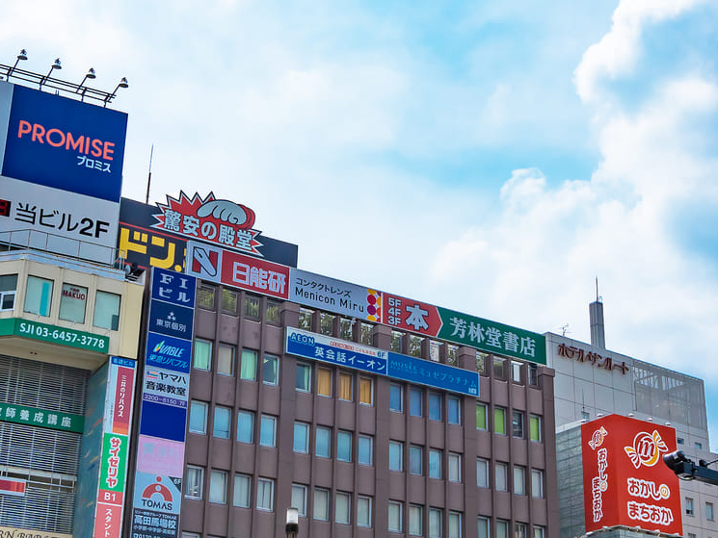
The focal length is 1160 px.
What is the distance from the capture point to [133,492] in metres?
58.7

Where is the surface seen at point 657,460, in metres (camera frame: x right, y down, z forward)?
(20.26, 13.10, 79.47)

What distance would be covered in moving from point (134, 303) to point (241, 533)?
13872 mm

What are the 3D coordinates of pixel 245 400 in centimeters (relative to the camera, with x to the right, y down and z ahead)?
(-637, 738, 6447)

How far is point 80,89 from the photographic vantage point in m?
71.4

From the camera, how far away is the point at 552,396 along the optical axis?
7671 centimetres

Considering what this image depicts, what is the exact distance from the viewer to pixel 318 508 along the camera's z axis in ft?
213

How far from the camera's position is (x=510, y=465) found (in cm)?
7276

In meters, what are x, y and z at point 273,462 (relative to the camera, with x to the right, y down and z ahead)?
(-4.79, 10.76, 64.10)

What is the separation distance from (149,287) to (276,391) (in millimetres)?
9204

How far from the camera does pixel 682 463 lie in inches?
474

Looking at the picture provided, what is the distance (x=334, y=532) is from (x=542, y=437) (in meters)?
17.2

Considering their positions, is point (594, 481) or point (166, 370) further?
point (594, 481)

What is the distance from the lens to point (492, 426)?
73.1m

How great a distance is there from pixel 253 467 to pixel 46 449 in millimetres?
11344

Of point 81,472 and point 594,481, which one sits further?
point 594,481

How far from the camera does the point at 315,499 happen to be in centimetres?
6491

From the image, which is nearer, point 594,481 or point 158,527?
point 158,527

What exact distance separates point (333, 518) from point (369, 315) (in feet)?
42.7

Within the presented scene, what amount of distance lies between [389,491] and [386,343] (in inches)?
362

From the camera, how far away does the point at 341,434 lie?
67.1 meters
